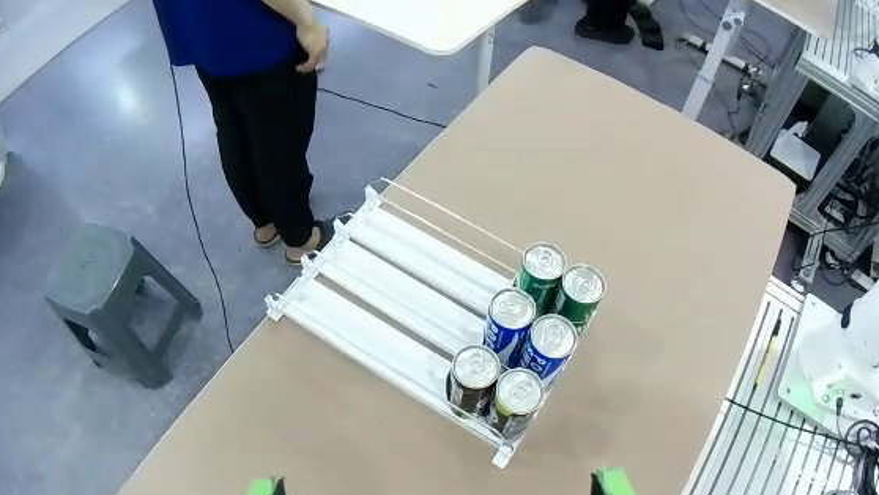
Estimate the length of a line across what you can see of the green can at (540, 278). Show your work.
Actual size ~ 4.9 cm
Edges: (519, 273), (560, 284)
Apparent size = sqrt((560 - 519)**2 + (284 - 273)**2) = 42 px
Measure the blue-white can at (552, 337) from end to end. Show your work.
Actual size ~ 6.9 cm
Edges: (531, 370), (565, 319)
Apparent size = sqrt((565 - 531)**2 + (370 - 319)**2) = 61 px
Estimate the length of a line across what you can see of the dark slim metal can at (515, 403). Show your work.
Actual size ~ 4.7 cm
Edges: (495, 391), (532, 413)
Apparent size = sqrt((532 - 495)**2 + (413 - 391)**2) = 43 px
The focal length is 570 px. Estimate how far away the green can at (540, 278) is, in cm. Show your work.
Depth = focal length * actual size / apparent size = 570 * 4.9 / 42 = 66.5 cm
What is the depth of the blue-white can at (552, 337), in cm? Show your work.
Depth = focal length * actual size / apparent size = 570 * 6.9 / 61 = 64.5 cm
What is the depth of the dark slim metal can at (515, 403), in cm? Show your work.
Depth = focal length * actual size / apparent size = 570 * 4.7 / 43 = 62.3 cm
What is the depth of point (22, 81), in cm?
233.4
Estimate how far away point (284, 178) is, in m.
1.463
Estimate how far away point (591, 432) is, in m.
0.700
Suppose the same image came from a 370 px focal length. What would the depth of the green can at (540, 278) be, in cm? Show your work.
Depth = focal length * actual size / apparent size = 370 * 4.9 / 42 = 43.2 cm
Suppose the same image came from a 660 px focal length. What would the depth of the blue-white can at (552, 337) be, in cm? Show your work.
Depth = focal length * actual size / apparent size = 660 * 6.9 / 61 = 74.7 cm
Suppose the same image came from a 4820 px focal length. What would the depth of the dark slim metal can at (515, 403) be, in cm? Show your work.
Depth = focal length * actual size / apparent size = 4820 * 4.7 / 43 = 526.8 cm
